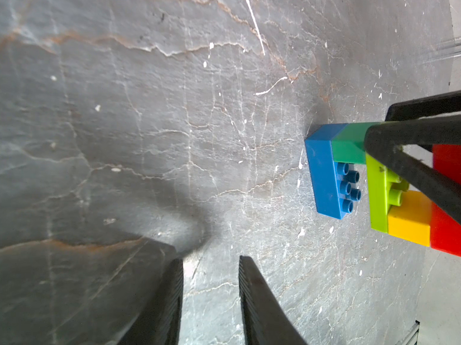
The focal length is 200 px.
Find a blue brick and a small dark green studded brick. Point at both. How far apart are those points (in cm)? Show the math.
Blue brick: pixel (326, 178), depth ≈ 15.1 cm
Small dark green studded brick: pixel (348, 150), depth ≈ 13.4 cm
Gap in the image plane ≈ 1.9 cm
Depth gap = 15.1 - 13.4 = 1.7 cm
Distance = √(gap in the image plane² + depth gap²) = √(1.9² + 1.7²) = 2.5 cm
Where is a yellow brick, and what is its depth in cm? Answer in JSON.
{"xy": [410, 216], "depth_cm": 12.3}
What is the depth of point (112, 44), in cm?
7.4
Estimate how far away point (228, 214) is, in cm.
11.3
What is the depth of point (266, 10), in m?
0.119
